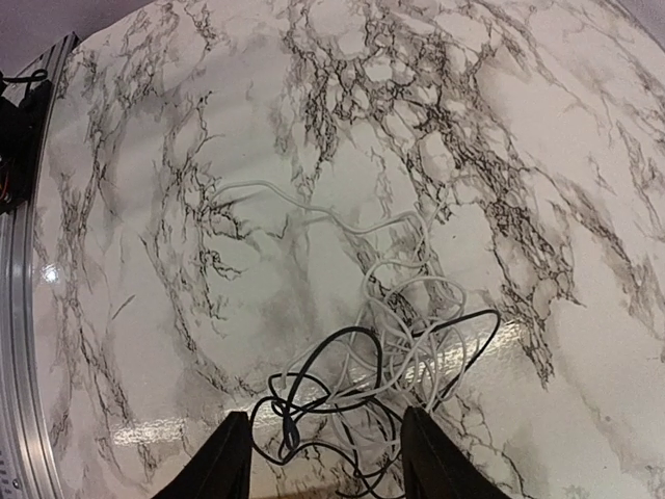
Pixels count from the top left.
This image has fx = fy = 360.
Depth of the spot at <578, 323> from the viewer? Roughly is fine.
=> 0.18 m
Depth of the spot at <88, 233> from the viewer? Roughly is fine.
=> 0.27 m
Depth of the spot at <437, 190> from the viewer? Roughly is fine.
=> 0.22 m
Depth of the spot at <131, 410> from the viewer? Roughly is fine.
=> 0.21 m
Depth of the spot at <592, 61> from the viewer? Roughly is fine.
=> 0.23 m
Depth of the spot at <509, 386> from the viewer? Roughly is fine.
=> 0.18 m
